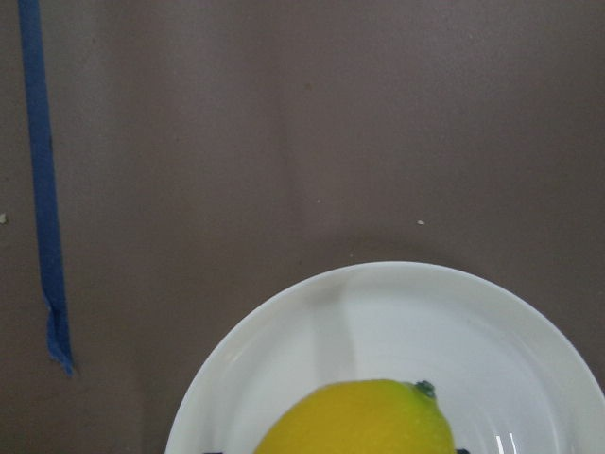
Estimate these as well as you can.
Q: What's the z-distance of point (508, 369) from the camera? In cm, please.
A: 18.5 cm
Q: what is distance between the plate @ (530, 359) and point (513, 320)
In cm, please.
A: 1.9 cm
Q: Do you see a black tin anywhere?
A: No
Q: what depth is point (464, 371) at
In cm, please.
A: 18.7 cm
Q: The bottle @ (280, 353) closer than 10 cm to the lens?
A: Not in view
